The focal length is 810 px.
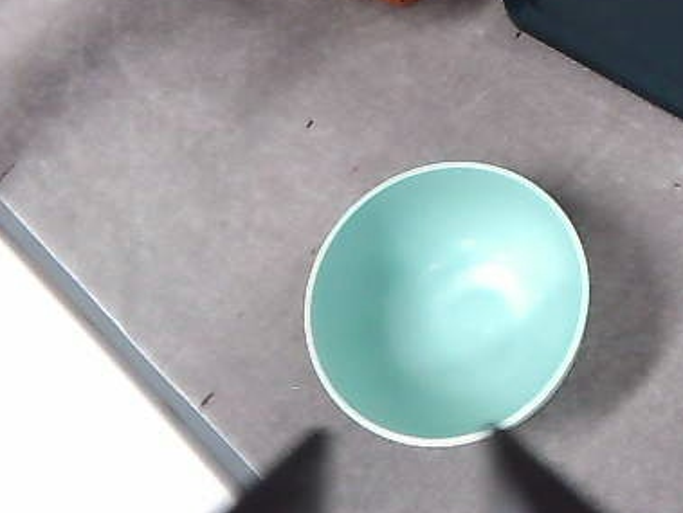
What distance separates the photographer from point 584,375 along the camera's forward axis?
34.4 cm

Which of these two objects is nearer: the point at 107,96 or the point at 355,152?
the point at 355,152

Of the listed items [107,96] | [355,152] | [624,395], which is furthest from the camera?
[107,96]

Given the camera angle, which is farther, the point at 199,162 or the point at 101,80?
the point at 101,80

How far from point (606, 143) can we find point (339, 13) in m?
0.178

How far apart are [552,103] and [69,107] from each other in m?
0.305

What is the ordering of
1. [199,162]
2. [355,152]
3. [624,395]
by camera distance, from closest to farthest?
[624,395] → [355,152] → [199,162]

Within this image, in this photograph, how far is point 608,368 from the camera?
1.118 feet

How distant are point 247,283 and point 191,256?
40 mm

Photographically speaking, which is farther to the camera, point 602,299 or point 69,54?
point 69,54

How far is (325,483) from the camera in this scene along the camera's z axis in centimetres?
37.4

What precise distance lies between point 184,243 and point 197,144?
2.42 inches

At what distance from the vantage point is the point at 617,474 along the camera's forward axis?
325mm

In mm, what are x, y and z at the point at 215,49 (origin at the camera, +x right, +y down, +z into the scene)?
(-75, -124, 496)

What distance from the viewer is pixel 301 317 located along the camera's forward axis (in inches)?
16.12

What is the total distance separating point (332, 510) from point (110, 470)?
0.397ft

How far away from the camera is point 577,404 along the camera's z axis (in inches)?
13.44

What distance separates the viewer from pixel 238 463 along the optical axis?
0.400 m

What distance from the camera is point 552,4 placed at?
0.410 metres

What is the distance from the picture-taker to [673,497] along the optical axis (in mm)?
313

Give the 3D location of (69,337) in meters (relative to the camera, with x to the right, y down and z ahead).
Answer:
(-0.148, 0.044, 0.458)

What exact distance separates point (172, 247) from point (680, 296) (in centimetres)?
26.6

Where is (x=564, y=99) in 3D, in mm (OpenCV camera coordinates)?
(109, -77, 392)
